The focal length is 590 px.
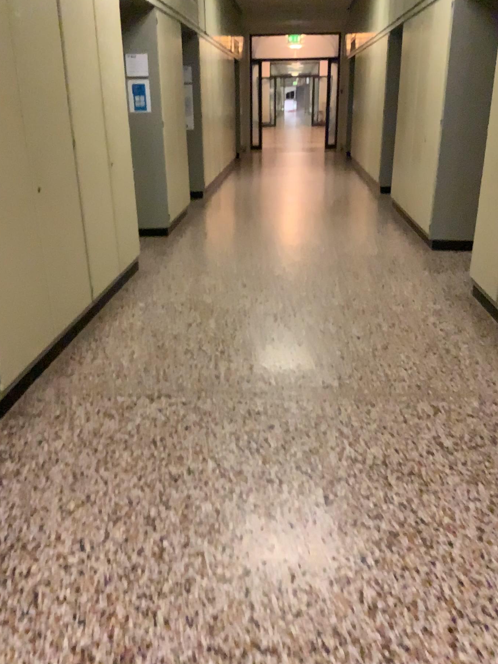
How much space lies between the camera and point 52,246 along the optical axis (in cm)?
314

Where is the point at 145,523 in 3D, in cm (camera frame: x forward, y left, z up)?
(208, 36, -67)

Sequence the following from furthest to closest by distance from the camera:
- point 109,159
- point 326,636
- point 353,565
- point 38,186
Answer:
point 109,159
point 38,186
point 353,565
point 326,636

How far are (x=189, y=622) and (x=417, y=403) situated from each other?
5.28 feet

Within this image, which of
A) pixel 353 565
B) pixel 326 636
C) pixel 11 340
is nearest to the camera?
pixel 326 636

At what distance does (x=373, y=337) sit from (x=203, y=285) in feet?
5.18

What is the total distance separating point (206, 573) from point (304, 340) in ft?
6.49

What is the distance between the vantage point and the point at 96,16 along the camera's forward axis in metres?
3.72

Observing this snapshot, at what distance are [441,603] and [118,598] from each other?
3.14ft

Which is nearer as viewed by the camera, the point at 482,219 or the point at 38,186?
the point at 38,186

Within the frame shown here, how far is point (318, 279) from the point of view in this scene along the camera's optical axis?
4.76m

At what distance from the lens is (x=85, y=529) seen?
2.05 m

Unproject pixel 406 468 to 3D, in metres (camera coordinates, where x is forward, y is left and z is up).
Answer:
(2.37, -0.63, -0.55)

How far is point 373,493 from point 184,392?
1.17 m

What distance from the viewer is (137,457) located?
8.05ft

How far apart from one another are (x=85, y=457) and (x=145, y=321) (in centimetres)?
162

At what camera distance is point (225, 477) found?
91.7 inches

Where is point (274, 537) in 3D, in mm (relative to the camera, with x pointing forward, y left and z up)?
(2011, -86, -698)

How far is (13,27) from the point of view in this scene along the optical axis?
2.66 metres

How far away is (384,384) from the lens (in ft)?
10.1

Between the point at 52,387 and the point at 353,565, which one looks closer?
the point at 353,565

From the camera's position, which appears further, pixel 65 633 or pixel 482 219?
pixel 482 219

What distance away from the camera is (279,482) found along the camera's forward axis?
7.53ft
